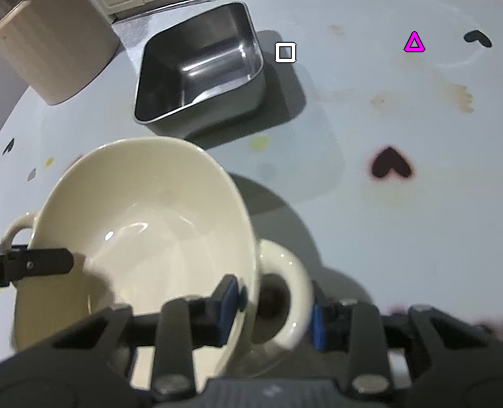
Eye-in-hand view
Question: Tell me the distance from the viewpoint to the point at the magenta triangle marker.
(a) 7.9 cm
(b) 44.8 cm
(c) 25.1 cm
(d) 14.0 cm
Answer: c

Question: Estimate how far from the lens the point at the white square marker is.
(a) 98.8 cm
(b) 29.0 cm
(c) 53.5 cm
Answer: b

